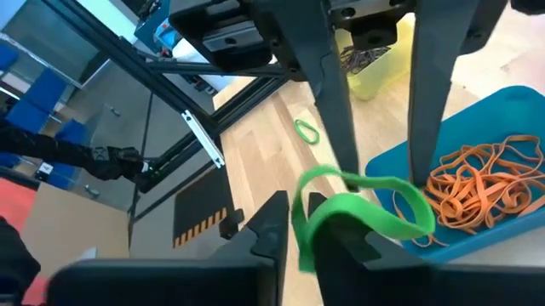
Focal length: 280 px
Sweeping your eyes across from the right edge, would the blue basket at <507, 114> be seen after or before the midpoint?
before
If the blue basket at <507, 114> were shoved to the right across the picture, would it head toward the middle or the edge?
the edge
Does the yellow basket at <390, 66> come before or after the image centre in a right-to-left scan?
before
